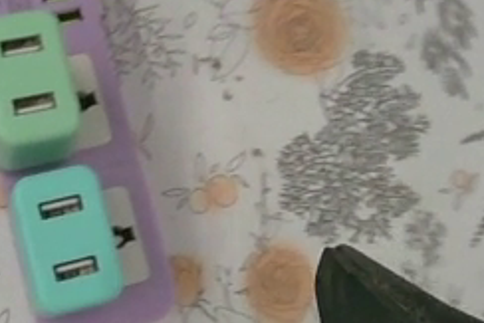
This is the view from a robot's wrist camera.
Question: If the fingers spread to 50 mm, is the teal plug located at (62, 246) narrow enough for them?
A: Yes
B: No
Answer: A

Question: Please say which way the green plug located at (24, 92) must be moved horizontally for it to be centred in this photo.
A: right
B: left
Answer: A

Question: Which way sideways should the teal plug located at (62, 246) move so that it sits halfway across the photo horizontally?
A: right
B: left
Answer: A

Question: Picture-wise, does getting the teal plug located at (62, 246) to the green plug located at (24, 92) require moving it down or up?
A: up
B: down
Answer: A

